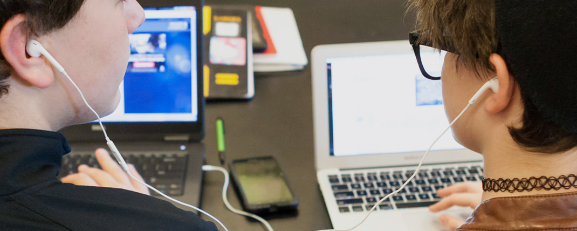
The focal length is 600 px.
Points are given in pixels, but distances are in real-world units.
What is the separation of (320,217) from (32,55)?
0.59 m

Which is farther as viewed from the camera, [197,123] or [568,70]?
[197,123]

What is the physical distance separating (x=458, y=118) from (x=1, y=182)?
1.93 ft

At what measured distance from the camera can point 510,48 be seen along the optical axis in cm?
68

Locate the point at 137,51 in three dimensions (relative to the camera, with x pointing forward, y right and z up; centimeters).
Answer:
(121, -31, 13)

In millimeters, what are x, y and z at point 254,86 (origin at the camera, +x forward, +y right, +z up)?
(1493, -86, 72)

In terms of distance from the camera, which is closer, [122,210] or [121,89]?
[122,210]

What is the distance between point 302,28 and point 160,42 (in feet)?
2.00

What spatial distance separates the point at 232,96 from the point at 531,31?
2.87 feet

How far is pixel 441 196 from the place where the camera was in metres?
1.09

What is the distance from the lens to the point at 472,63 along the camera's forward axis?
2.55ft

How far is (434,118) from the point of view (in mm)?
1206

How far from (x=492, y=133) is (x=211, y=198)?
1.75 ft

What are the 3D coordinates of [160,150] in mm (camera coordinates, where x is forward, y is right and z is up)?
(1218, -263, -72)

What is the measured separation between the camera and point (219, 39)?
1.51 metres

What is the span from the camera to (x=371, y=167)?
1.19 m

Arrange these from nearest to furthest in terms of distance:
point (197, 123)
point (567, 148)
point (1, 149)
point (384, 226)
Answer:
1. point (1, 149)
2. point (567, 148)
3. point (384, 226)
4. point (197, 123)

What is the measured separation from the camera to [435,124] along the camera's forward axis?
1.21 meters

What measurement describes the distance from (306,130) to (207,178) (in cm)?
28

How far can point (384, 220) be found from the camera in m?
1.06

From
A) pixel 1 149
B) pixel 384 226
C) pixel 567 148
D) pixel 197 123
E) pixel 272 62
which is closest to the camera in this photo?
pixel 1 149

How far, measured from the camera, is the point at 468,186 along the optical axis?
1.09 metres

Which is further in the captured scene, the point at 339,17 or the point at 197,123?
the point at 339,17
